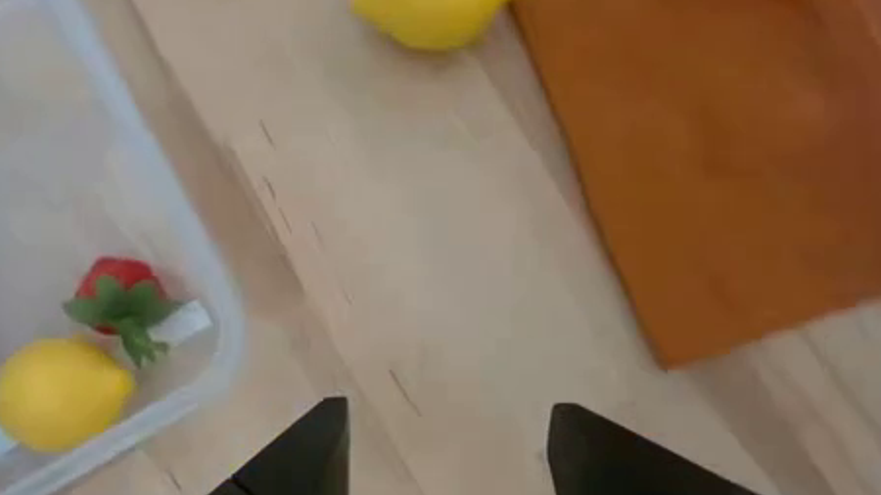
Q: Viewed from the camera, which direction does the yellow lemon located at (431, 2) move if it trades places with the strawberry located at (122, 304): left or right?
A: Left.
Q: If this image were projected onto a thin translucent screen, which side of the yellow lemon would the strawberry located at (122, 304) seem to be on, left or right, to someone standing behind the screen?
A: Right.
